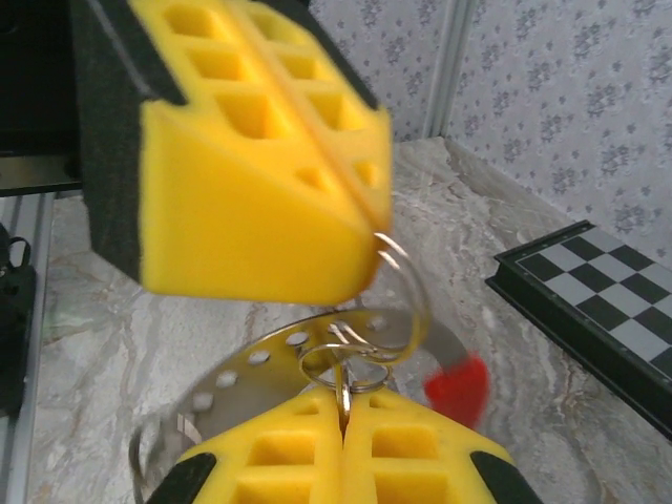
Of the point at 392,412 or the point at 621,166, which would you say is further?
the point at 621,166

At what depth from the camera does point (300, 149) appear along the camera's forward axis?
6.6 cm

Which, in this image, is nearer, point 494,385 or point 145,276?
point 145,276

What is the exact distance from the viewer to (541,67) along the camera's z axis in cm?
65.4

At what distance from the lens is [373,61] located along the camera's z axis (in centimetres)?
75.6

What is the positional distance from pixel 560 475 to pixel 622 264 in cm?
28.1

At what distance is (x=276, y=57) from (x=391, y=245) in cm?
4.3

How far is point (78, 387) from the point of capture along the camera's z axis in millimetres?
371

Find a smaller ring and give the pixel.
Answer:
(342,386)

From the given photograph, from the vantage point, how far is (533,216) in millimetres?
637

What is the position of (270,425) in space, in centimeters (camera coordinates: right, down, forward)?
(-1.2, 3.1, 7.3)

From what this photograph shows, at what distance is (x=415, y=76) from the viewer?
2.667ft

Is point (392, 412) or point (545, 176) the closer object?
point (392, 412)

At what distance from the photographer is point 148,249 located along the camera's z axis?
0.220ft

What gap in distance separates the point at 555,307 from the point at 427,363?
0.152 m

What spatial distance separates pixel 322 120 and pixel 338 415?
0.057 m

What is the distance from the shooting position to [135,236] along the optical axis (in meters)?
0.070

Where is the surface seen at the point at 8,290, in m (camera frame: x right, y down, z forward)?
(-0.347, 0.040, 0.428)
